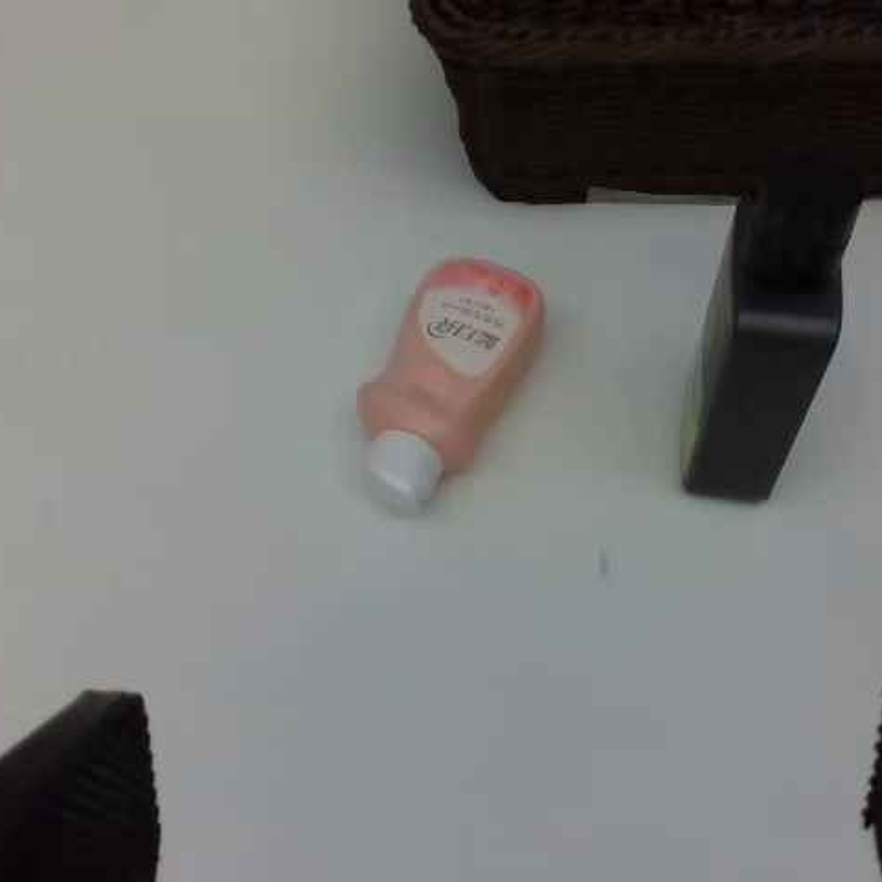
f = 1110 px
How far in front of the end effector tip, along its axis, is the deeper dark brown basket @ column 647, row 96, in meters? Around 0.387m.
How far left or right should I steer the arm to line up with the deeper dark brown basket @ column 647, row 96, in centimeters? Right: 6.8cm.
